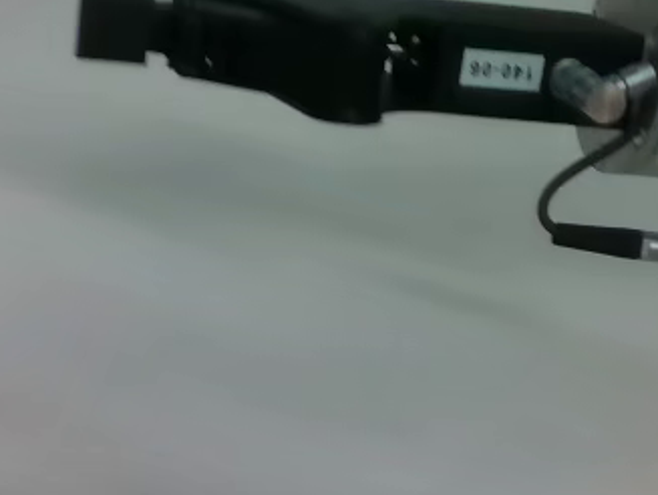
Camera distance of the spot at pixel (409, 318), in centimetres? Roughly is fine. About 46 centimetres from the camera.
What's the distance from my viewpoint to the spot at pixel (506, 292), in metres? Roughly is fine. Approximately 0.47 metres.
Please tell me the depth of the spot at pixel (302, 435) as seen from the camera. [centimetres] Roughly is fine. It's about 41 centimetres away.
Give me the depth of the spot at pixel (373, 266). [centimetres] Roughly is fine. Maybe 47 centimetres.
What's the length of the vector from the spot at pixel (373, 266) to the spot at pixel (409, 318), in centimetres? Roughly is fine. About 3 centimetres.
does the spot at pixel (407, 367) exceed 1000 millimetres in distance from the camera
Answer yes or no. No.
